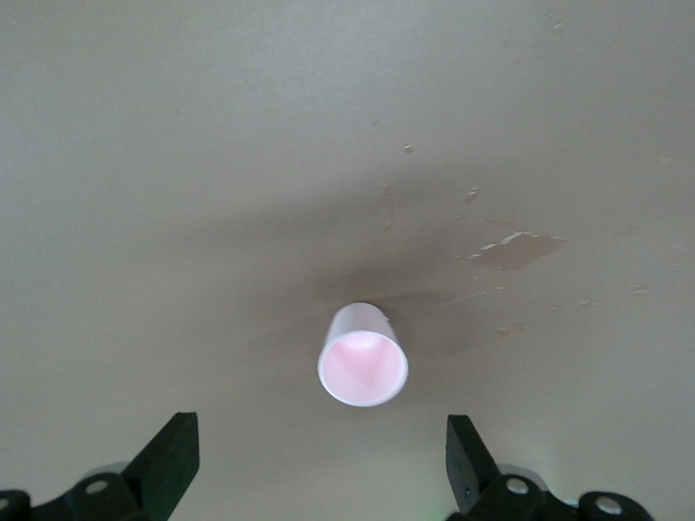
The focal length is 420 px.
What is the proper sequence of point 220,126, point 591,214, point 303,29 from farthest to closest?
1. point 591,214
2. point 220,126
3. point 303,29

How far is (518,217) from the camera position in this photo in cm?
40.6

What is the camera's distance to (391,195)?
0.396 metres

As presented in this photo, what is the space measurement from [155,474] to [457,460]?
0.091 metres

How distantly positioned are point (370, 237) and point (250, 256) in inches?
4.69

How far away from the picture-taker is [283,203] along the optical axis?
1.295 feet

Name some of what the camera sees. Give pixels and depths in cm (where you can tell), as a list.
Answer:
- cup [364,370]
- flaked stain [520,250]: 41.8 cm

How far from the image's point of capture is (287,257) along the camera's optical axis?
413 mm

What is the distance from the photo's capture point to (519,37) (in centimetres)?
35.3

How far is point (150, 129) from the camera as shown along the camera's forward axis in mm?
368

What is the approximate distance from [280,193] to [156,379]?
0.248 meters

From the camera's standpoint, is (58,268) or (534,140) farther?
(58,268)

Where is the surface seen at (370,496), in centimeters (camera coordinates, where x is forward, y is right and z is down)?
(52.1, 2.5, 28.8)

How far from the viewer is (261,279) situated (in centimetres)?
42.0

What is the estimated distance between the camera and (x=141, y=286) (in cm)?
41.8

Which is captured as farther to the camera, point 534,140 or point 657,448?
point 657,448

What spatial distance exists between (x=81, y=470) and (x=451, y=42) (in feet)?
1.989

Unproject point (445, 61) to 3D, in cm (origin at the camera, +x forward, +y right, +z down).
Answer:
(35.7, 8.1, -17.4)
